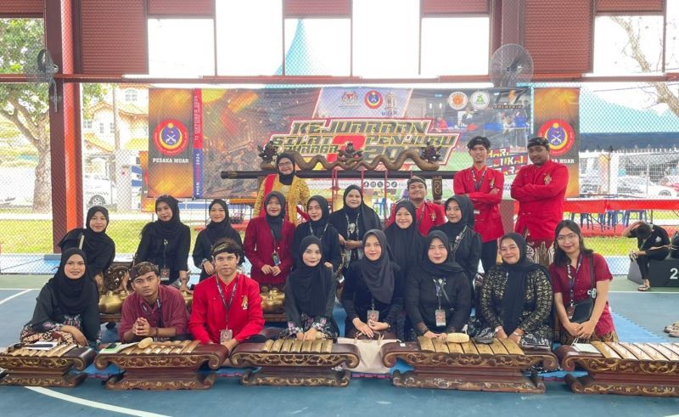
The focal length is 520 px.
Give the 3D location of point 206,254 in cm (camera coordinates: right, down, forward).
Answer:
(-140, 48, 545)

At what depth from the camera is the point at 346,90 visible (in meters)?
8.65

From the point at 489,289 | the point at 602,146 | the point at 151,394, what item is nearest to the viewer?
the point at 151,394

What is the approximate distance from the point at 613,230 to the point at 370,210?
9.50 metres

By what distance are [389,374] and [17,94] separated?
1207 centimetres

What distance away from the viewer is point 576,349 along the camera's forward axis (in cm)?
370

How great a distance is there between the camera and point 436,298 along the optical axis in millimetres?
4320

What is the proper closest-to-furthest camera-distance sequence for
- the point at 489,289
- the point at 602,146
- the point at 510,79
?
1. the point at 489,289
2. the point at 510,79
3. the point at 602,146

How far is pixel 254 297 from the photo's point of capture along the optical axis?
4137 mm

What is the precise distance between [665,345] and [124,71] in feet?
29.5

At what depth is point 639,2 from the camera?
8961 millimetres

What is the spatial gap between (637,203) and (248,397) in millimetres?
9292

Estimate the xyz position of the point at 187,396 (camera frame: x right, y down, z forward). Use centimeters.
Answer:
(-106, 132, 363)

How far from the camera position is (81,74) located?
9.18 meters

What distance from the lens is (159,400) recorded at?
3.56m

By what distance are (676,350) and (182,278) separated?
4.35 metres

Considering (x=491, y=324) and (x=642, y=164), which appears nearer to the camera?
(x=491, y=324)

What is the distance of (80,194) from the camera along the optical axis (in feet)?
31.6

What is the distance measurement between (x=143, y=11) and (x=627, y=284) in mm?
9104

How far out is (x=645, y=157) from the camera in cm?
1214

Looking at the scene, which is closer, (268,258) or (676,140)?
(268,258)

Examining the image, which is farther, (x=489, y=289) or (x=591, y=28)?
(x=591, y=28)

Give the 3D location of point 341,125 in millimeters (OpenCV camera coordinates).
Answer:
(36, -1393, 8680)
